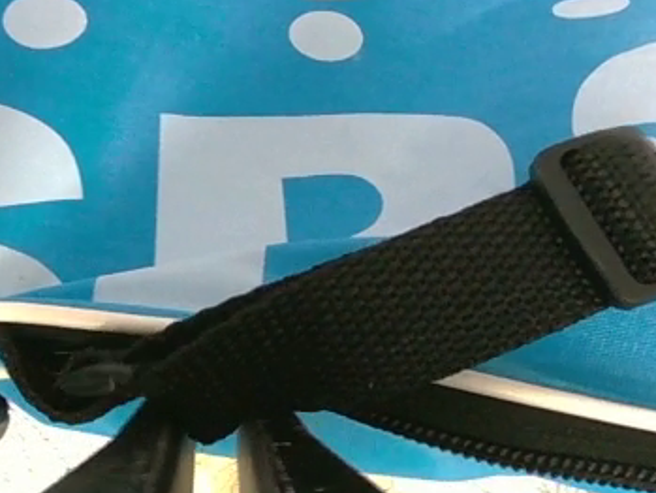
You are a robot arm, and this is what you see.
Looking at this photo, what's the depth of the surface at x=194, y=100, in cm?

19.2 centimetres.

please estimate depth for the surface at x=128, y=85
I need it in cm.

19.1 centimetres.

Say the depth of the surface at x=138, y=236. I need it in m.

0.162 metres.

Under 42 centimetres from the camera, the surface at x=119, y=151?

Yes.

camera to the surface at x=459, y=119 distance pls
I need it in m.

0.191 metres.

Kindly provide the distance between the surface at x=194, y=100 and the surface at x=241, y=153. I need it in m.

0.021 metres.

